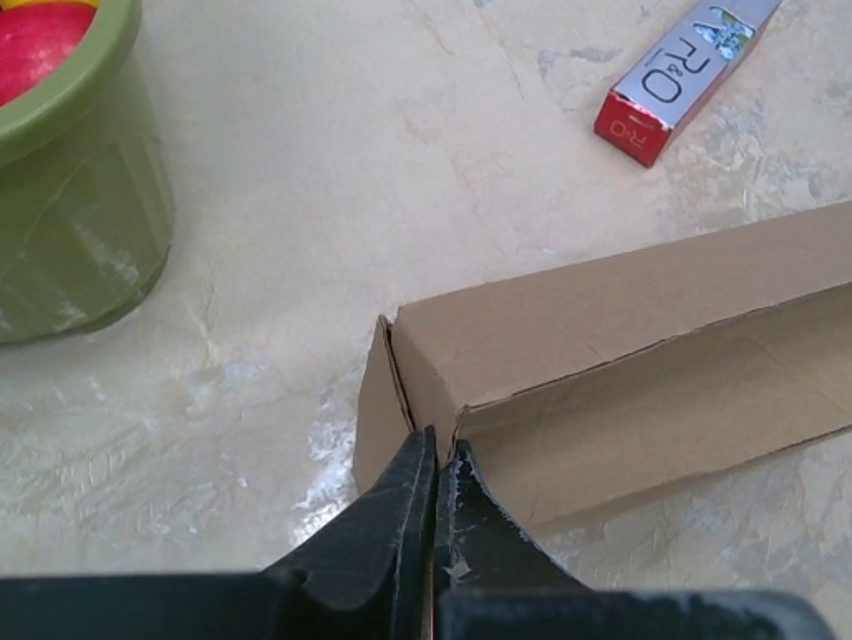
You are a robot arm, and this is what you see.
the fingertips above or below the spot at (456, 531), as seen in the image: above
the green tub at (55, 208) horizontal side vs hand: left
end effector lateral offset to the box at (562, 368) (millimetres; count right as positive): 27
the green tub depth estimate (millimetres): 227
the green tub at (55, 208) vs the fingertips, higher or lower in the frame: higher
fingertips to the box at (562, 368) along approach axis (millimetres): 8
